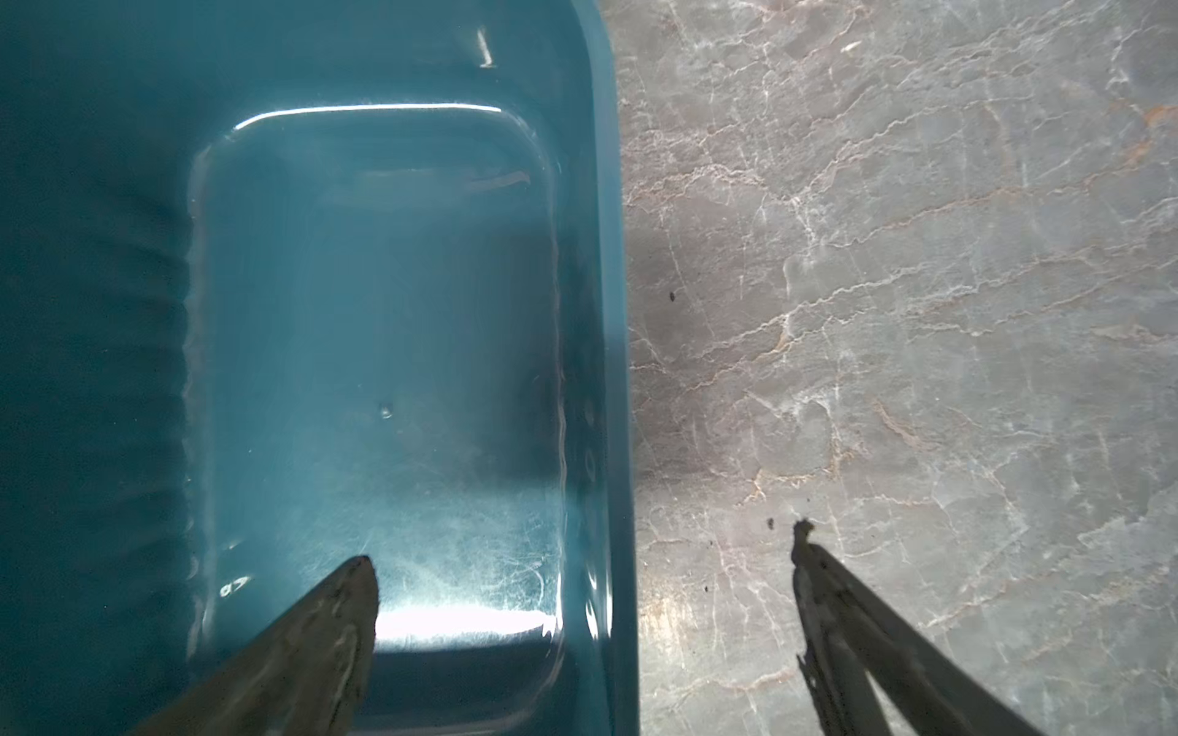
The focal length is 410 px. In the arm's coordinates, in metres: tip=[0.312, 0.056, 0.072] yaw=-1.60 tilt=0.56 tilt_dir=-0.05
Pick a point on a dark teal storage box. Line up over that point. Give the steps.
Dark teal storage box: pixel (383, 286)
Where the gripper would land: (580, 520)
Offset right in the image ≈ -0.076 m
Offset up in the image ≈ 0.082 m
Image right, in the arm's axes = (cos(yaw), sin(yaw)) = (cos(-1.60), sin(-1.60)) = (-0.029, -1.000)
Image up, in the arm's axes = (-sin(yaw), cos(yaw)) = (1.000, -0.029)
Move = offset right * image right + offset up * image up = -0.076 * (-0.029, -1.000) + 0.082 * (1.000, -0.029) = (0.084, 0.074) m
Target = tip + move = (0.312, 0.056) + (0.084, 0.074) = (0.396, 0.130) m
Distance to move = sqrt(0.084^2 + 0.074^2) = 0.112 m
Lined up already (within 0.02 m)? 0.112 >= 0.02, so no
